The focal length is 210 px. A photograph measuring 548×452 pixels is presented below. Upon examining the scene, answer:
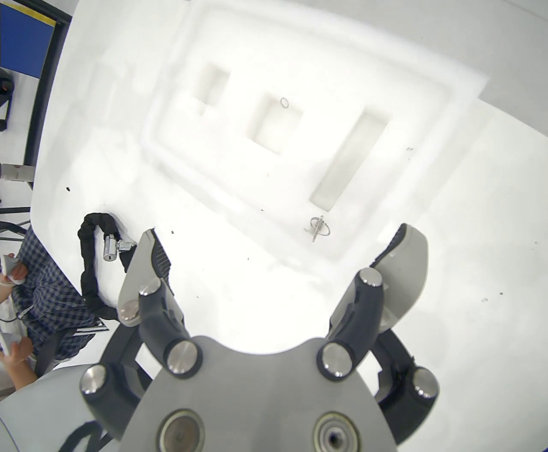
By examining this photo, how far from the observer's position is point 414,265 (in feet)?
0.275

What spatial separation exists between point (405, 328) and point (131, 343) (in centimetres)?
25.0

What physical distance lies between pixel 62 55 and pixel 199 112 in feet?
1.541

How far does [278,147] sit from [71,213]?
1.605 feet

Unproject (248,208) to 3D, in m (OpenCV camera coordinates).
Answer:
(-0.021, -0.011, 0.231)

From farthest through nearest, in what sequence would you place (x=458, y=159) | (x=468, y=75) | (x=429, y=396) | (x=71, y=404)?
1. (x=71, y=404)
2. (x=458, y=159)
3. (x=468, y=75)
4. (x=429, y=396)

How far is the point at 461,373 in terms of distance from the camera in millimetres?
189

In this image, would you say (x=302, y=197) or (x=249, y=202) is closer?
(x=302, y=197)

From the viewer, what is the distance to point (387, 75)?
164 mm

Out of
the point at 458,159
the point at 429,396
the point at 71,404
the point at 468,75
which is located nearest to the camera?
the point at 429,396

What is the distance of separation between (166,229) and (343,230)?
0.266 m

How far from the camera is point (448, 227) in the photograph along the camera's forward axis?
0.186 metres

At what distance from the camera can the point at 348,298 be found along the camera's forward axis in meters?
0.080

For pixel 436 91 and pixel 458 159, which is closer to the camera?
pixel 436 91

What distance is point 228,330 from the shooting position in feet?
0.971

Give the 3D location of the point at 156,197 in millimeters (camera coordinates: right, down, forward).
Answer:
(-178, -33, 325)

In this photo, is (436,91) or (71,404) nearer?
(436,91)

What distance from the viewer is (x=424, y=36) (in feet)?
0.518

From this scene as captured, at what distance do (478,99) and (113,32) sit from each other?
0.548 m

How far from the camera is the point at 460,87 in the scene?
144 mm

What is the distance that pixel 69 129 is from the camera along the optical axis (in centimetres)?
40.4

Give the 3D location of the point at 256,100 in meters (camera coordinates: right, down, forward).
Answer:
(-0.011, -0.128, 0.218)

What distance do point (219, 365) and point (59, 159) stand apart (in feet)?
1.994
